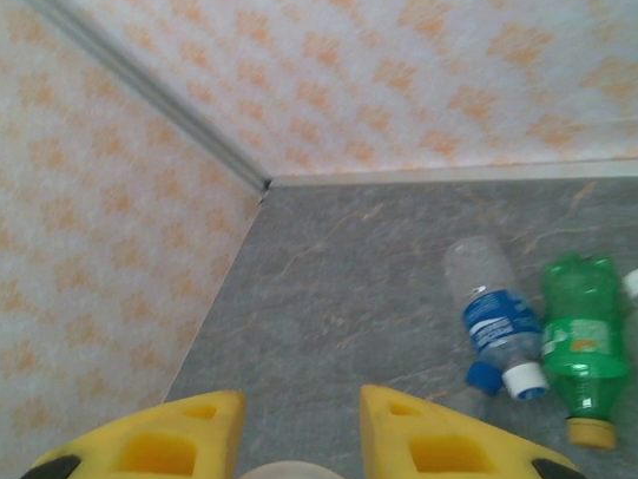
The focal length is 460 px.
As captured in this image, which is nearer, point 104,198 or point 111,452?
point 111,452

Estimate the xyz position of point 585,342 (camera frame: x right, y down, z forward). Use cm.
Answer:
(21.1, 8.2, 37.0)

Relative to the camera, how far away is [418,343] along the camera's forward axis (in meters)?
0.529

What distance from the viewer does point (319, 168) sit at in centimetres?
82.3

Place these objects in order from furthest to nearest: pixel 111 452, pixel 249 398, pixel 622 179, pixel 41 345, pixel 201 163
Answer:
pixel 201 163 > pixel 41 345 > pixel 249 398 > pixel 622 179 > pixel 111 452

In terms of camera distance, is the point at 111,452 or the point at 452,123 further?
the point at 452,123

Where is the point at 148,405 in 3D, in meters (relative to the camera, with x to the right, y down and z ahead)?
(-0.307, 0.297, 0.818)

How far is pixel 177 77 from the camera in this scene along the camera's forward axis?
2.440ft

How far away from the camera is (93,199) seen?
731mm

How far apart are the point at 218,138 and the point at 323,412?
53.3 centimetres

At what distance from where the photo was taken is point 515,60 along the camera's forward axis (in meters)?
0.456

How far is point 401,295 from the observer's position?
576 millimetres

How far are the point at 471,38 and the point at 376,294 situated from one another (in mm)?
316

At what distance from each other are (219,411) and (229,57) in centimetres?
63.8

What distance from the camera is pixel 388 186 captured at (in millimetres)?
690

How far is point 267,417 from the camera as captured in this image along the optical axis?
0.610 m

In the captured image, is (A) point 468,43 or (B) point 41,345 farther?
(B) point 41,345

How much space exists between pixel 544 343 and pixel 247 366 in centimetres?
42.2

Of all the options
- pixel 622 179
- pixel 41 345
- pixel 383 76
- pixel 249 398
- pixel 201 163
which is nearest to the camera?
pixel 622 179

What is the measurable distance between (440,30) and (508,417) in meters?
0.379

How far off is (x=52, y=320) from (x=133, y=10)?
0.477m

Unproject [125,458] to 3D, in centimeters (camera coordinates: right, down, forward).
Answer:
(-2.8, 3.2, 6.6)

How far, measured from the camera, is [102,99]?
2.392 ft
